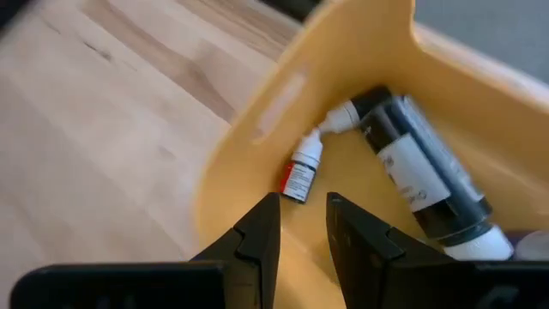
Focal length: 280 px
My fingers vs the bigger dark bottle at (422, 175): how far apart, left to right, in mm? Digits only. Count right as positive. 62
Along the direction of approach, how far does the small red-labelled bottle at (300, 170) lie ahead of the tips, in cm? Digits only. 5.7
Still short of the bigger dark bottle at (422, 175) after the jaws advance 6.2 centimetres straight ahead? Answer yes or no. no
